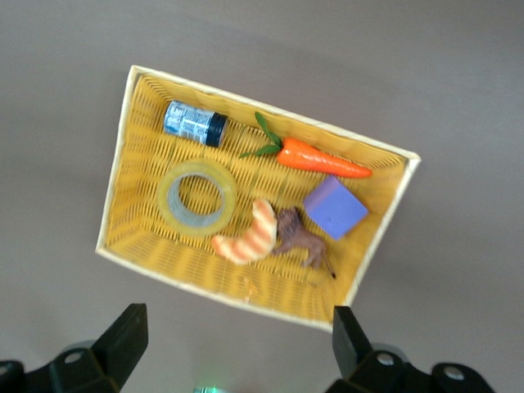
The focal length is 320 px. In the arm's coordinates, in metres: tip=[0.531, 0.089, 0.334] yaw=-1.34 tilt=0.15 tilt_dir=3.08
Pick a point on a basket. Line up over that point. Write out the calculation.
Basket: at (273, 286)
Where the gripper would land: (264, 180)
Error right in the image ≈ 0.015 m
Error up in the image ≈ -0.170 m
Image right, in the arm's axes = (cos(yaw), sin(yaw)) = (cos(-1.34), sin(-1.34)) = (0.229, -0.973)
Image up, in the arm's axes = (-sin(yaw), cos(yaw)) = (0.973, 0.229)
Move = error right * image right + error up * image up = 0.015 * (0.229, -0.973) + (-0.170) * (0.973, 0.229) = (-0.162, -0.054) m
Target = tip + move = (0.531, 0.089) + (-0.162, -0.054) = (0.369, 0.035) m
Distance to move = sqrt((-0.162)^2 + (-0.054)^2) = 0.171 m
Already lined up (within 0.02 m)? 0.171 >= 0.02, so no
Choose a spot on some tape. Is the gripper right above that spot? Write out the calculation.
Tape: at (188, 223)
Where the gripper would land: (264, 180)
Error right in the image ≈ -0.112 m
Error up in the image ≈ -0.057 m
Image right, in the arm's axes = (cos(yaw), sin(yaw)) = (cos(-1.34), sin(-1.34)) = (0.229, -0.973)
Image up, in the arm's axes = (-sin(yaw), cos(yaw)) = (0.973, 0.229)
Move = error right * image right + error up * image up = -0.112 * (0.229, -0.973) + (-0.057) * (0.973, 0.229) = (-0.081, 0.096) m
Target = tip + move = (0.531, 0.089) + (-0.081, 0.096) = (0.450, 0.185) m
Distance to move = sqrt((-0.081)^2 + 0.096^2) = 0.126 m
Lined up (within 0.02 m)? 0.126 >= 0.02, so no
